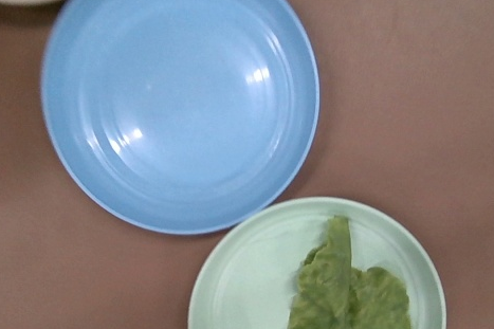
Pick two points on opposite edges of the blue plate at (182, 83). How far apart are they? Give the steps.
True size ≈ 18.7 cm
Edge pixels: (42, 96), (318, 96)
Size in the image = 318 - 42 = 276 px
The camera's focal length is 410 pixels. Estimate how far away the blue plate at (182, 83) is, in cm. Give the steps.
Distance from the camera = focal length × true size / size in the image = 410 × 18.7 / 276 = 27.8 cm
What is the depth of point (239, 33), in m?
0.281
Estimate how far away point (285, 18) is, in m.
0.277
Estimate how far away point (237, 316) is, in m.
0.298
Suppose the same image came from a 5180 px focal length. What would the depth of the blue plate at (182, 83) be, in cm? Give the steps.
Distance from the camera = focal length × true size / size in the image = 5180 × 18.7 / 276 = 351.0 cm
